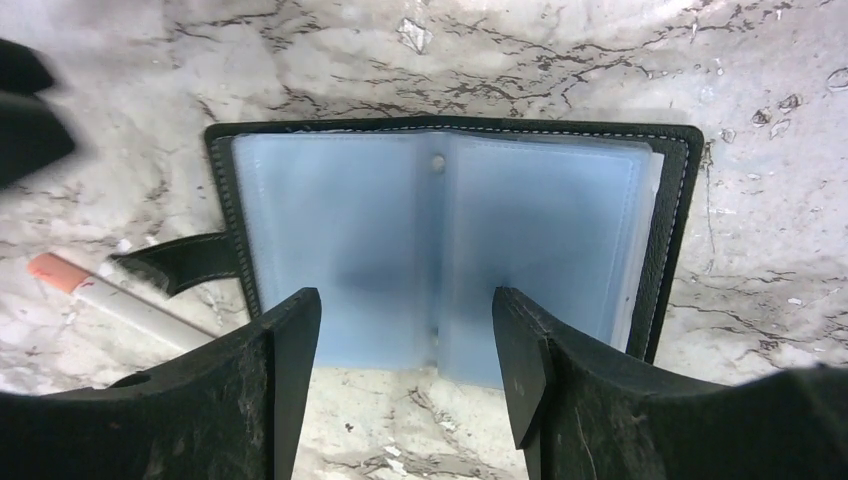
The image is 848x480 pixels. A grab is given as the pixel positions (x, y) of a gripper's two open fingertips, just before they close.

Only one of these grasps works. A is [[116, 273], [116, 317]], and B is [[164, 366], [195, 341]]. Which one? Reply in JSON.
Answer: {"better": "A", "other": "slips"}

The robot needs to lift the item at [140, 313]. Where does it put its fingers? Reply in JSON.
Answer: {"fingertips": [[127, 326], [131, 277]]}

